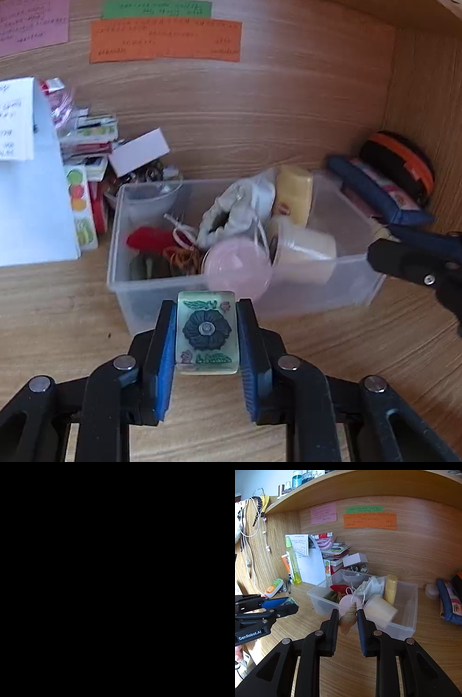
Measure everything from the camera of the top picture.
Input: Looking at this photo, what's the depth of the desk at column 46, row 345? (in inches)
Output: Roughly 7.9 in from the viewpoint.
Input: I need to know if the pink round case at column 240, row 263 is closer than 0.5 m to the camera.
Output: Yes
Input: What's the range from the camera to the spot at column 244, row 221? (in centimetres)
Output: About 27.3 cm.
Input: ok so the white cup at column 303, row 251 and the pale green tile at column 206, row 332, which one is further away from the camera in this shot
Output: The more distant is the white cup.
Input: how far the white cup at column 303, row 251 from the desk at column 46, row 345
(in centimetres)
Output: Close to 25.4 cm.
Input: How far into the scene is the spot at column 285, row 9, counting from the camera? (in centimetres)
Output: Looks like 32.5 cm.
